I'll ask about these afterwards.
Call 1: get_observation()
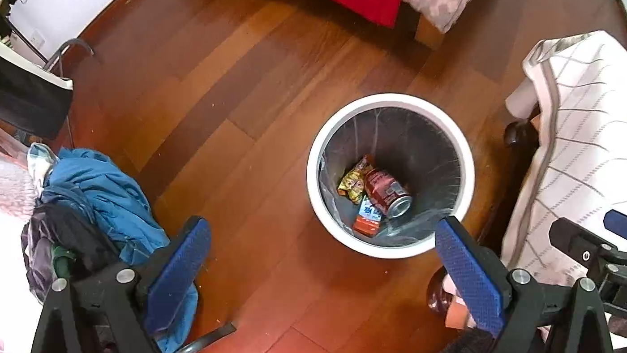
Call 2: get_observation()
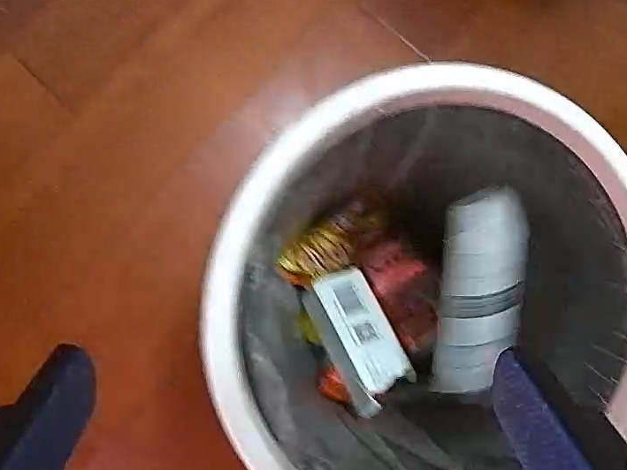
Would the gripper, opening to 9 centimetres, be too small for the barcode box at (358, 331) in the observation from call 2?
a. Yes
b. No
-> b
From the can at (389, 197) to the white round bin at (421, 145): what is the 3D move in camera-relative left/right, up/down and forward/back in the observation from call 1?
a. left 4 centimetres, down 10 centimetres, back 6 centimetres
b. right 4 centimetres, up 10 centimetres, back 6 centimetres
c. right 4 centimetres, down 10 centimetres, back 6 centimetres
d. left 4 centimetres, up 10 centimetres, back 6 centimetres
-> b
